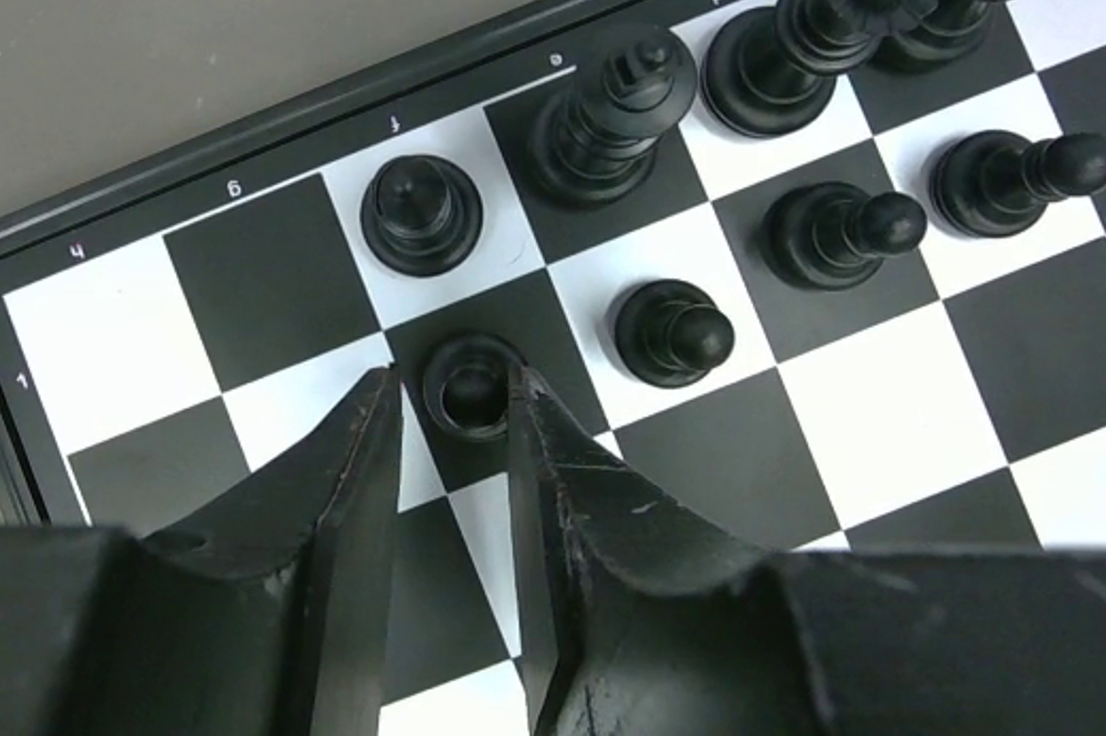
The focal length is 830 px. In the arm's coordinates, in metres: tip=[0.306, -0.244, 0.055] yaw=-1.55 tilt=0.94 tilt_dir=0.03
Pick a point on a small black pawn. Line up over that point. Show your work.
Small black pawn: at (994, 184)
Where the gripper would land: (451, 385)
Error right in the image: about 0.102 m
Error up in the image: about 0.038 m
Image right, in the arm's axes = (cos(yaw), sin(yaw)) = (cos(-1.55), sin(-1.55)) = (0.021, -1.000)
Image up, in the arm's axes = (-sin(yaw), cos(yaw)) = (1.000, 0.021)
Move = error right * image right + error up * image up = 0.102 * (0.021, -1.000) + 0.038 * (1.000, 0.021) = (0.040, -0.101) m
Goal = tip + move = (0.306, -0.244) + (0.040, -0.101) = (0.346, -0.345) m
Length of the move = sqrt(0.040^2 + (-0.101)^2) = 0.109 m
Lined up before the move (within 0.02 m)? 0.109 >= 0.02, so no
